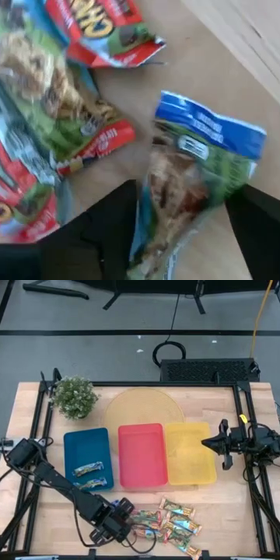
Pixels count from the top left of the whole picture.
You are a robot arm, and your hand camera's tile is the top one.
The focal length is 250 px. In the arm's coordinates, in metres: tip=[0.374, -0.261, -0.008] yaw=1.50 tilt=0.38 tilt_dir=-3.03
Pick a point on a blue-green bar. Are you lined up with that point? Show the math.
Blue-green bar: pixel (195, 179)
Going straight down, the gripper lands at: (180, 186)
Error right in the picture: about 0.005 m
Error up in the picture: about 0.006 m
Picture right, in the arm's axes = (cos(yaw), sin(yaw)) = (cos(1.50), sin(1.50)) = (0.071, 0.997)
Picture up, in the arm's axes = (-sin(yaw), cos(yaw)) = (-0.997, 0.071)
Move = error right * picture right + error up * picture up = 0.005 * (0.071, 0.997) + 0.006 * (-0.997, 0.071) = (-0.006, 0.005) m
Goal = tip + move = (0.374, -0.261) + (-0.006, 0.005) = (0.368, -0.256) m
Length of the move = sqrt((-0.006)^2 + 0.005^2) = 0.008 m
Lined up (within 0.02 m)? 0.008 < 0.02, so yes
